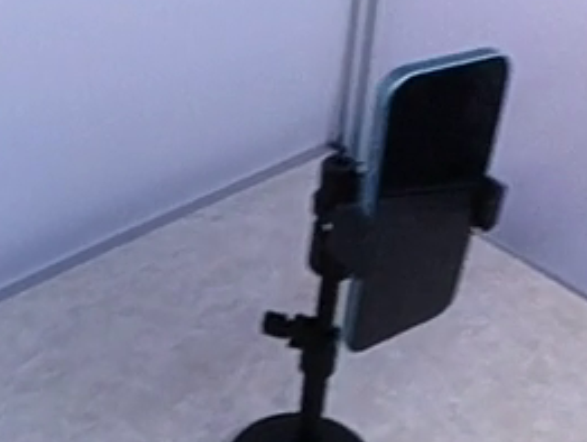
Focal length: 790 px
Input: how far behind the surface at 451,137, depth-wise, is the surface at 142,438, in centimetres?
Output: 22.5cm
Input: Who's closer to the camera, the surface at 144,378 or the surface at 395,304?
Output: the surface at 395,304
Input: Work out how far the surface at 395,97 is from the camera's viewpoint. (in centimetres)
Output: 29.4cm
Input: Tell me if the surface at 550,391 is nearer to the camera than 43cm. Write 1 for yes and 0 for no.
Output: 0
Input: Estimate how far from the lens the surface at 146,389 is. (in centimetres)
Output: 59.5cm
